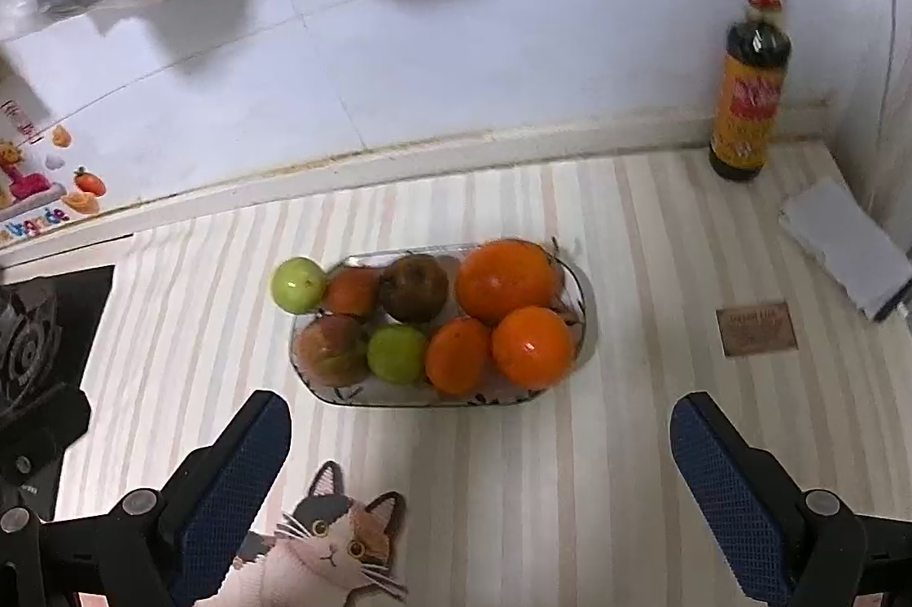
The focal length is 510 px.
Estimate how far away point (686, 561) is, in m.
0.310
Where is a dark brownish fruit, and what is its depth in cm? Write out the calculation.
Position in the image: (416, 286)
Opposite edges: (379, 288), (448, 288)
Span in the image = 448 - 379 = 69 px
Physical span ≈ 5.9 cm
Distance = focal length * physical span / span in the image = 510 * 5.9 / 69 = 43.6 cm
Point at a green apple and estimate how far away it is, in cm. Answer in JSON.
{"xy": [299, 282], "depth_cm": 43.4}
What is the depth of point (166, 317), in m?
0.547
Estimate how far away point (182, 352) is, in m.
0.512
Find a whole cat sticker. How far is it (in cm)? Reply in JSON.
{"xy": [330, 547], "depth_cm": 36.8}
